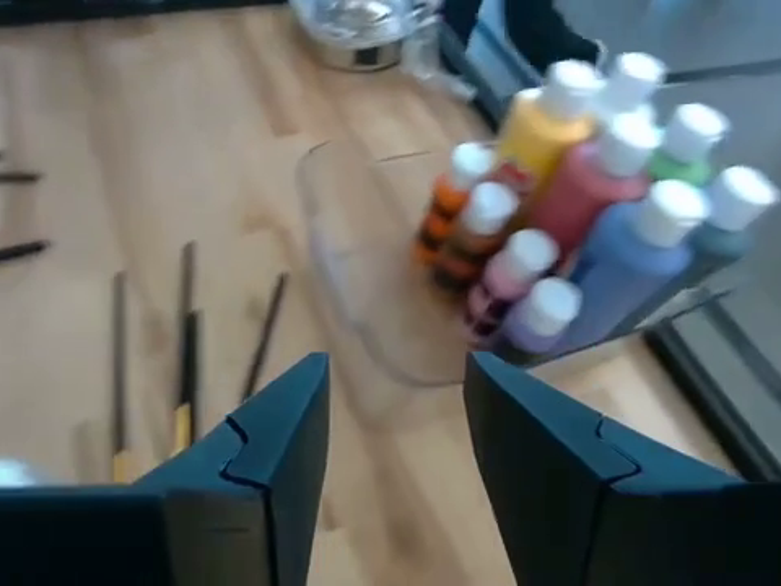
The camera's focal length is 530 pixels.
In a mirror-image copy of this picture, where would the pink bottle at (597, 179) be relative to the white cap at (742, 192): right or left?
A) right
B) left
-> A
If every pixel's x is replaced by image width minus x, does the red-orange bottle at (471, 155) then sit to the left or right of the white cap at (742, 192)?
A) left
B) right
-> B
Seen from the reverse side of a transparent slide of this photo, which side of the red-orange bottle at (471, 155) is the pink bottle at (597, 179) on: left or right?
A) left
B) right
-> A
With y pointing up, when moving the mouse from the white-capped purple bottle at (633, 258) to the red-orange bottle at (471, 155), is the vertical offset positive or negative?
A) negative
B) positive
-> B
